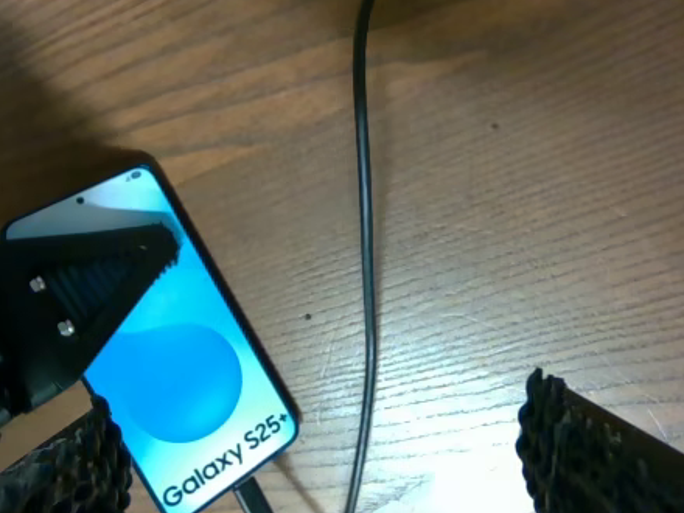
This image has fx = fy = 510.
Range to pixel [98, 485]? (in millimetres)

86 millimetres

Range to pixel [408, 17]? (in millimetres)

215 millimetres

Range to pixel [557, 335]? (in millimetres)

227 millimetres

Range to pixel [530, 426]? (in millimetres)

90 millimetres

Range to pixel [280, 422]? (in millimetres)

250 millimetres

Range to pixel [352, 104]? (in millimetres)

225 millimetres

